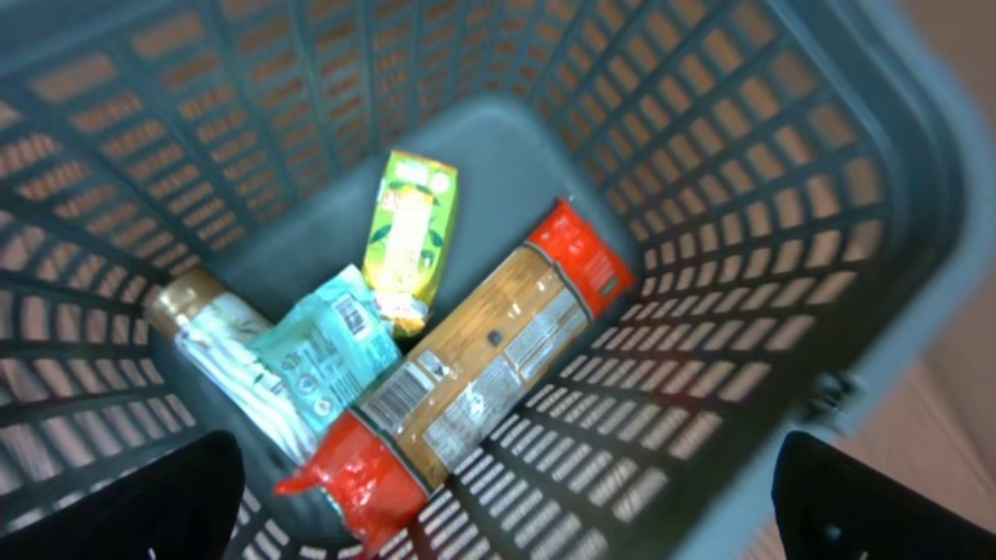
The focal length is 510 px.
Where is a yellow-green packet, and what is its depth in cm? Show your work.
Pixel: (416, 195)
Endpoints: (391, 323), (426, 159)
Apparent size = √((426 - 391)² + (323 - 159)²) = 168 px
Real size ≈ 12.8 cm
Distance from the camera = focal length × real size / apparent size = 510 × 12.8 / 168 = 38.9 cm
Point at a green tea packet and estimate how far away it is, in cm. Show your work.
Pixel: (327, 349)
Endpoints: (287, 384), (378, 317)
Apparent size = √((378 - 287)² + (384 - 317)²) = 113 px
Real size ≈ 7.2 cm
Distance from the camera = focal length × real size / apparent size = 510 × 7.2 / 113 = 32.5 cm
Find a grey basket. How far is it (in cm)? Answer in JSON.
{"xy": [752, 129], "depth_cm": 31.1}
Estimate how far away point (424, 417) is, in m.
0.339
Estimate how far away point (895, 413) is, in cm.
54.3
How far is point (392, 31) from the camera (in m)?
0.280
